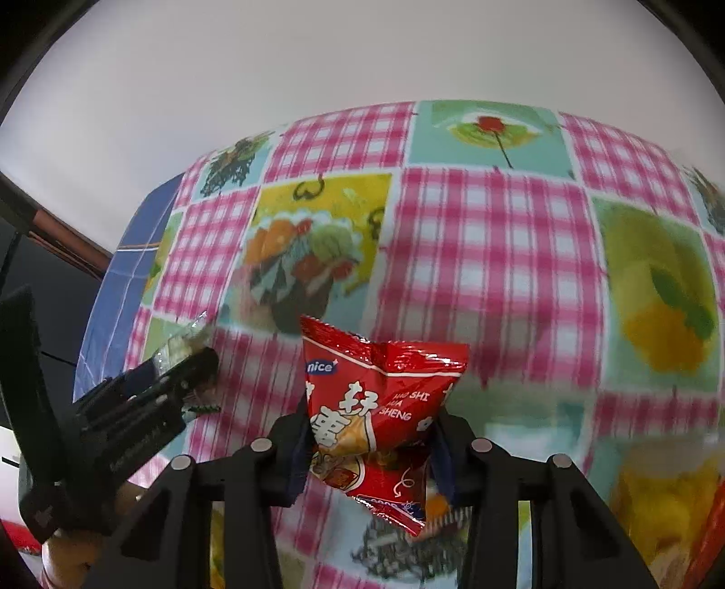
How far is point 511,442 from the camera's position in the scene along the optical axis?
108mm

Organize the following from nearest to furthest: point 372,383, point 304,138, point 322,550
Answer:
point 372,383
point 322,550
point 304,138

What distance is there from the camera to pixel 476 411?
118mm

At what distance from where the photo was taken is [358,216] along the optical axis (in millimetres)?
166

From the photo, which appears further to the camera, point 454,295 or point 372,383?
point 454,295

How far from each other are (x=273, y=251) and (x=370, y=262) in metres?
0.08

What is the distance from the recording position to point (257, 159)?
0.22m

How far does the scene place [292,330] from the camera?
16.3 centimetres

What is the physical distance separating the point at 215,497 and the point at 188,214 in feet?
0.97

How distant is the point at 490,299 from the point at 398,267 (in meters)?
0.05

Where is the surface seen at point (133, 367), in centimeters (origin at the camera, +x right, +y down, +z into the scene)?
(-25.8, 5.4, 22.3)

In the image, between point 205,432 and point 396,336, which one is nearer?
point 396,336

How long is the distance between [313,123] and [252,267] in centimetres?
14.8

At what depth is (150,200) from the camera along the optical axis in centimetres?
38.3

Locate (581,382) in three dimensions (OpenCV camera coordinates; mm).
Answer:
(102, 30, 102)

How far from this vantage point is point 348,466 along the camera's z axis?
9.5 centimetres

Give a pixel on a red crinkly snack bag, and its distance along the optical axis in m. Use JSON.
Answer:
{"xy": [381, 385], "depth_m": 0.090}

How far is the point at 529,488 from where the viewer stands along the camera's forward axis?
61 mm
